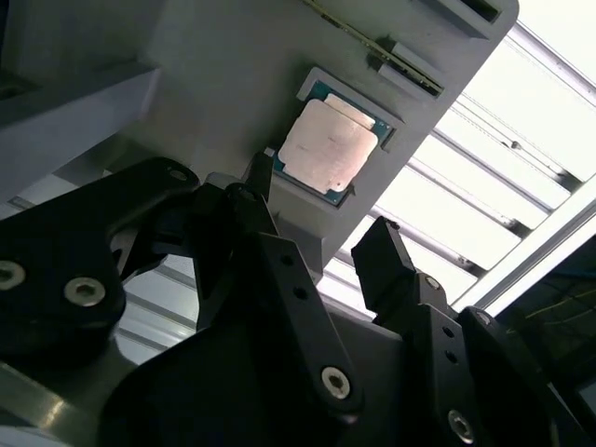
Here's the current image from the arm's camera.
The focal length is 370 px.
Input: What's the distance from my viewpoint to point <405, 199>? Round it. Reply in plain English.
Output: The z-distance from the camera to point <405, 199> is 23 cm.
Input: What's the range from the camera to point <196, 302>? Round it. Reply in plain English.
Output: Seen from the camera, point <196, 302> lies at a depth of 28 cm.
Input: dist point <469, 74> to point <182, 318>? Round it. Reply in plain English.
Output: Point <469, 74> and point <182, 318> sit about 26 cm from each other.
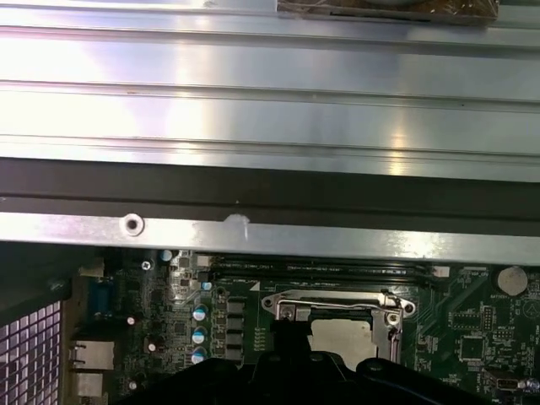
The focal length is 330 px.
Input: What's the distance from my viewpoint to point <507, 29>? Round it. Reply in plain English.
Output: The z-distance from the camera to point <507, 29> is 25 cm.
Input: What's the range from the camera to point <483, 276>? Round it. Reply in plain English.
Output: Seen from the camera, point <483, 276> lies at a depth of 23 cm.
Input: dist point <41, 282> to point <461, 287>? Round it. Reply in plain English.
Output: Point <41, 282> and point <461, 287> sit about 25 cm from each other.
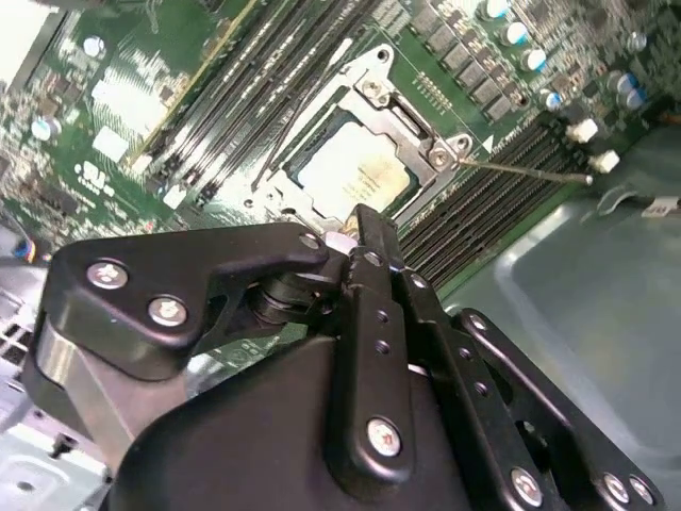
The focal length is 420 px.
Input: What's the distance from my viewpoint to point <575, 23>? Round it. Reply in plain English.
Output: The z-distance from the camera to point <575, 23> is 18 cm.
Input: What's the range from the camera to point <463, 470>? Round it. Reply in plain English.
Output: Seen from the camera, point <463, 470> lies at a depth of 7 cm.
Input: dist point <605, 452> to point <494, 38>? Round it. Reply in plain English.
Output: Point <605, 452> and point <494, 38> sit about 17 cm from each other.
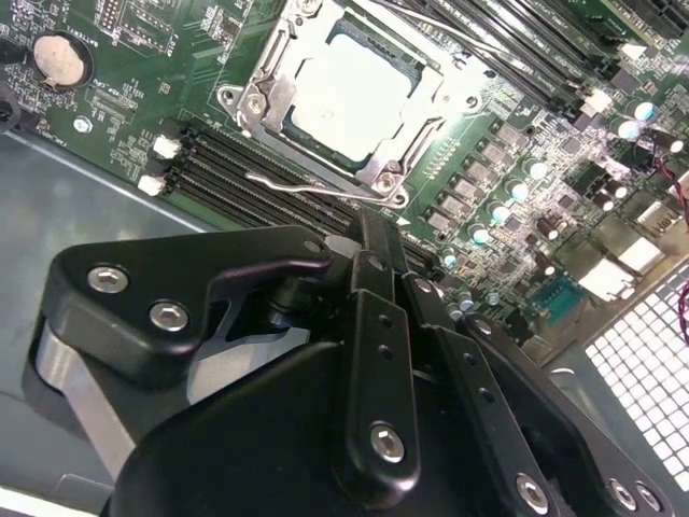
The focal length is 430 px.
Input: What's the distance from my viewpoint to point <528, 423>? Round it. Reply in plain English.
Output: The z-distance from the camera to point <528, 423> is 10 cm.
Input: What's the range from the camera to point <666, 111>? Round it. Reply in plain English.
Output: Seen from the camera, point <666, 111> lies at a depth of 20 cm.
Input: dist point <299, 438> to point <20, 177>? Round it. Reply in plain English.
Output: Point <299, 438> and point <20, 177> sit about 21 cm from each other.
